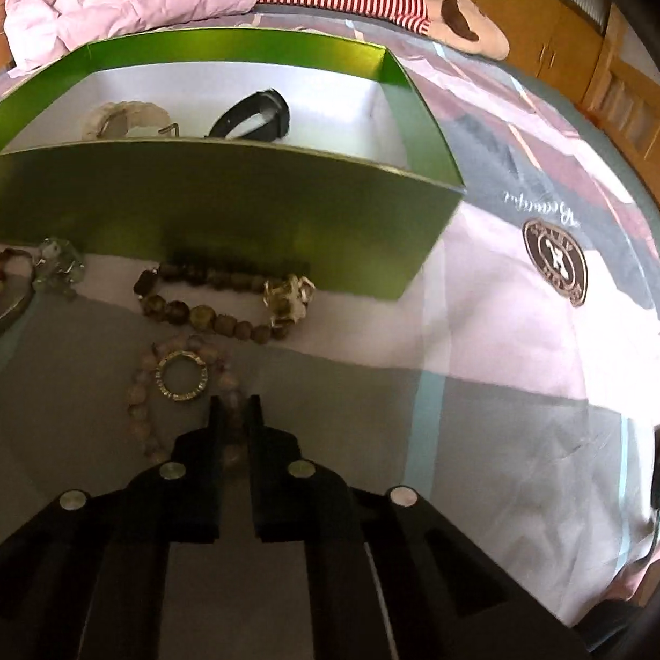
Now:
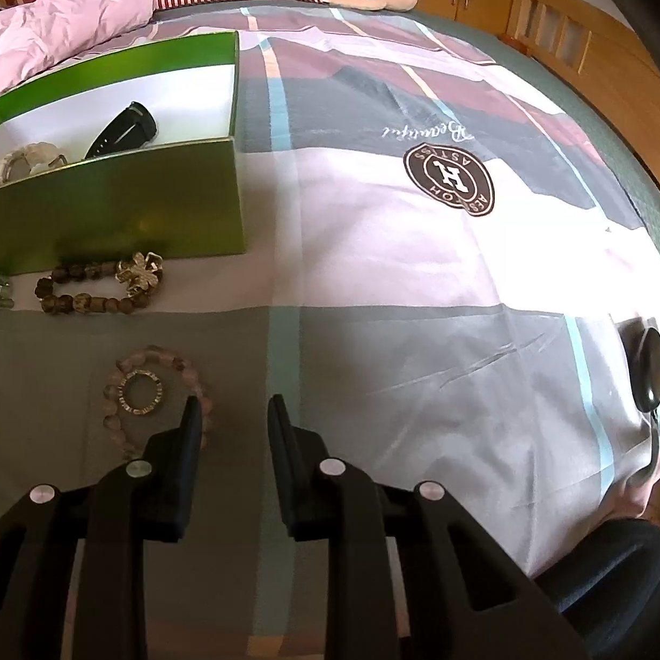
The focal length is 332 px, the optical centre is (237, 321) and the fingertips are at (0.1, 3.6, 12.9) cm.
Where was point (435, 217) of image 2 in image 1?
[548, 301]
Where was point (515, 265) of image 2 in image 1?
[598, 361]
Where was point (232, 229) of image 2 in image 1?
[399, 274]
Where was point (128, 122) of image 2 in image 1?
[259, 111]
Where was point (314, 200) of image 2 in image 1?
[454, 259]
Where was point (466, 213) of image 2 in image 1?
[569, 302]
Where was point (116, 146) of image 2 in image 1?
[247, 133]
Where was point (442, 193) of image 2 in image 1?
[552, 277]
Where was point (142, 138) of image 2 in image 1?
[274, 133]
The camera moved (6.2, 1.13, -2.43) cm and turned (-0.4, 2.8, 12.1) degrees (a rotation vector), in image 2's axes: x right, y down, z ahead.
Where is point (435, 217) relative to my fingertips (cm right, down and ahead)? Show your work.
In image 1: (548, 301)
Lens distortion: too large to triangulate
Estimated depth ≈ 18.0 cm
Right of the camera ≈ 13.0 cm
Down from the camera ≈ -6.8 cm
From the fingertips = (right, down, depth) - fingertips = (13.0, -6.8, 18.0) - (0.1, 3.6, 12.9) = (12.9, -10.4, 5.1) cm
If I closed now, would that point be between the fingertips? no
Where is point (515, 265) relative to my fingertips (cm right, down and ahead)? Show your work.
In image 1: (598, 361)
Lens distortion: too large to triangulate
Estimated depth ≈ 15.8 cm
Right of the camera ≈ 18.4 cm
Down from the camera ≈ -3.7 cm
From the fingertips = (right, down, depth) - fingertips = (18.4, -3.7, 15.8) - (0.1, 3.6, 12.9) = (18.3, -7.3, 2.9) cm
If I closed now, would that point be between the fingertips? no
